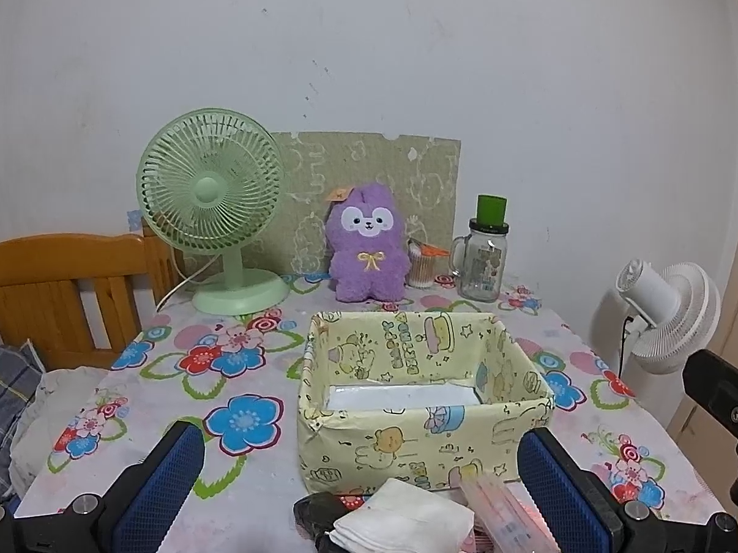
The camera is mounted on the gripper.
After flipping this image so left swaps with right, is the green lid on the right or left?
left
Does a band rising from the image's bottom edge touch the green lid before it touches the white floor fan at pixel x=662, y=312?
no
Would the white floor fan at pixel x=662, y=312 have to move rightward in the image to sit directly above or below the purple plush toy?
no
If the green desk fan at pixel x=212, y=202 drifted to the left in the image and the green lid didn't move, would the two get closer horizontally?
no
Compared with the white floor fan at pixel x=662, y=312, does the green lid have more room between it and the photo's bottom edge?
yes
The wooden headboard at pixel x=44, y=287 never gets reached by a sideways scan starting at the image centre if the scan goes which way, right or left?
right
